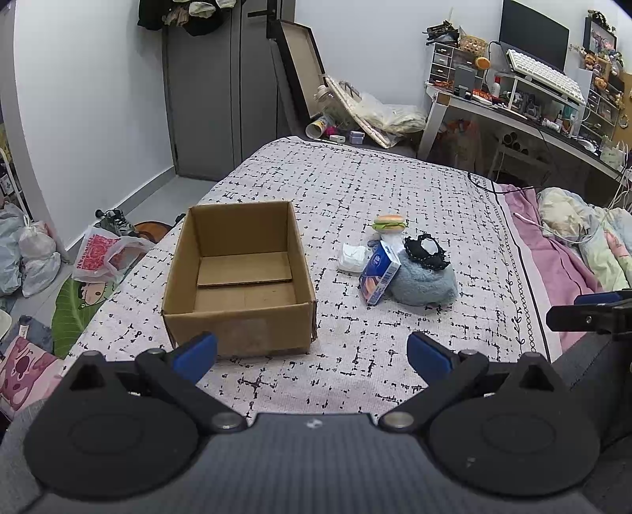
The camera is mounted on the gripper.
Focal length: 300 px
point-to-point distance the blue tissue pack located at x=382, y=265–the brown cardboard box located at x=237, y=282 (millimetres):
203
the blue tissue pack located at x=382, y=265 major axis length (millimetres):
74
